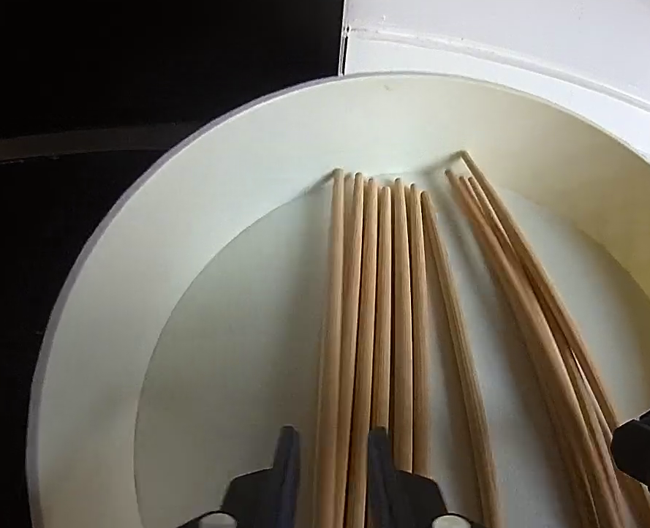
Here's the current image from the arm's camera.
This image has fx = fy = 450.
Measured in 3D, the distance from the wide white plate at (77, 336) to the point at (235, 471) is 7cm.
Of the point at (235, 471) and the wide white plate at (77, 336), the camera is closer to the wide white plate at (77, 336).
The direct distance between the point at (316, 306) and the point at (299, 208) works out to 5cm.
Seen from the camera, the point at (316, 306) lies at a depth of 18cm.
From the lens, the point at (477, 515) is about 14cm away.
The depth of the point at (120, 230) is 14cm.
